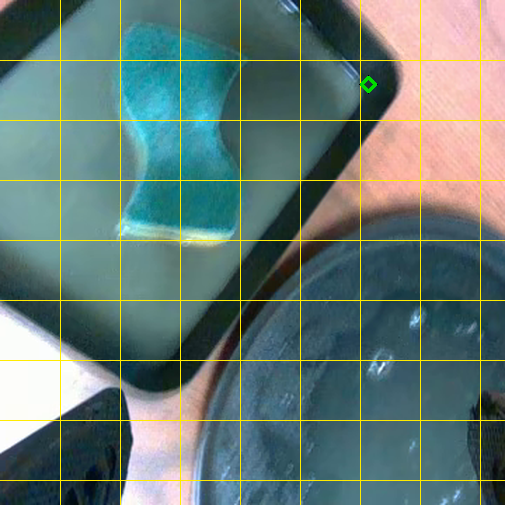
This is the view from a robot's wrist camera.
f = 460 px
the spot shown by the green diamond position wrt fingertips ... 0.051 m right, 0.036 m up, 0.291 m forward.
